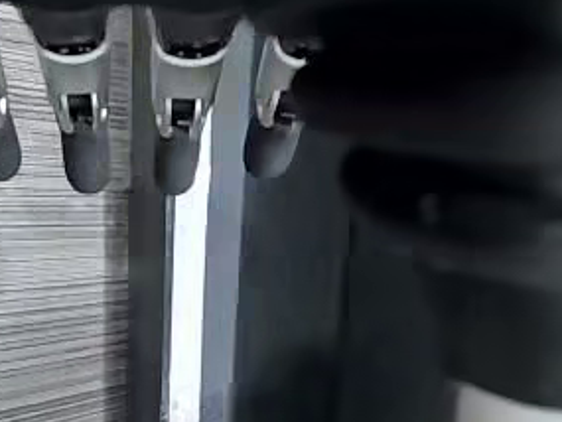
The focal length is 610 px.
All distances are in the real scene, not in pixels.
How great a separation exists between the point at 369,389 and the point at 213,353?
28.6 cm

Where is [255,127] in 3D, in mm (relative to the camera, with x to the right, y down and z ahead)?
(-7, -20, 155)

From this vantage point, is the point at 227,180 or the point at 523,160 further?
the point at 227,180

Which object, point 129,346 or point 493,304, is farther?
point 129,346

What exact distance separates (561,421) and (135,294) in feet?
2.51

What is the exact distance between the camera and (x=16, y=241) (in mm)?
661

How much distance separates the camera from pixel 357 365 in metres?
0.90

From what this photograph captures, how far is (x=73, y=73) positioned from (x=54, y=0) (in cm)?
6.3

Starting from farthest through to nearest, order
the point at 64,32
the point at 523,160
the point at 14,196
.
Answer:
the point at 14,196, the point at 64,32, the point at 523,160

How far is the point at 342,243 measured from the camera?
2.849ft

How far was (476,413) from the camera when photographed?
0.238ft

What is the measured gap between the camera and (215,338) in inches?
27.62

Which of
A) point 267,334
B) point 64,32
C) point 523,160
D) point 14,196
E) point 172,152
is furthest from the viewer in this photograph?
point 267,334

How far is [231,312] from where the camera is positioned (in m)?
0.71

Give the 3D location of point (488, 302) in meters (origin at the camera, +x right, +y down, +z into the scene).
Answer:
(0.020, 0.010, 0.066)

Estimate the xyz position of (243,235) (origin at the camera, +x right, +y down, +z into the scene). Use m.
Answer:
(-0.044, 0.029, 0.721)

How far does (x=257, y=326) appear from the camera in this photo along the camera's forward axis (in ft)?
2.48

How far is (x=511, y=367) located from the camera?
0.07 meters

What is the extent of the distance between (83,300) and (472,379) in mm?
717

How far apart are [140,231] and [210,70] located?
66.2 cm

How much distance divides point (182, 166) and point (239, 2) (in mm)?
92

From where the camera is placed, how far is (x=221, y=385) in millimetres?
716

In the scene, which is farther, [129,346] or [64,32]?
[129,346]
